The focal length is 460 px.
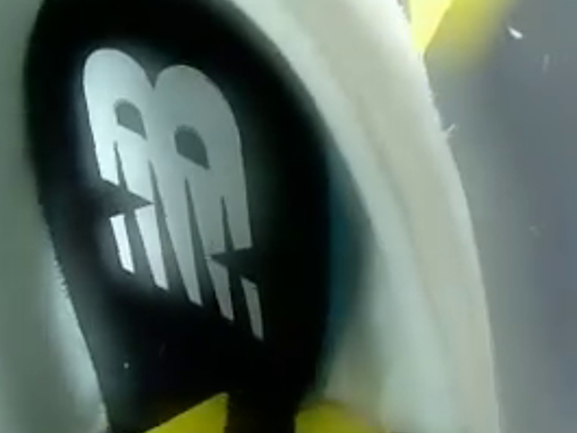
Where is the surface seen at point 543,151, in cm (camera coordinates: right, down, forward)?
(6.7, -1.7, 10.7)

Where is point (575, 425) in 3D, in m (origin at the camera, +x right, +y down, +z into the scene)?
(0.097, 0.069, 0.120)

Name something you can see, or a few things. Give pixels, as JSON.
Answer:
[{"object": "dark insole", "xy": [173, 186]}]

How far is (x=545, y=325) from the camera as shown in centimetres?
11.6

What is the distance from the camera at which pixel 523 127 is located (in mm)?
107

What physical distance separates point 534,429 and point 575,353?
29 millimetres

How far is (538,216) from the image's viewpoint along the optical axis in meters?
0.111

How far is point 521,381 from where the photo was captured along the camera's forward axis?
121 mm

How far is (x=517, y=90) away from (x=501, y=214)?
0.033 m

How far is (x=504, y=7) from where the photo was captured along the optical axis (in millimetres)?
101

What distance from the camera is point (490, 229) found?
11.4 centimetres

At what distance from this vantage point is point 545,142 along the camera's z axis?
0.107m

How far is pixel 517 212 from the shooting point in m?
0.112

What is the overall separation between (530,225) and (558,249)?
1.2 cm

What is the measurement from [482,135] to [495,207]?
19mm
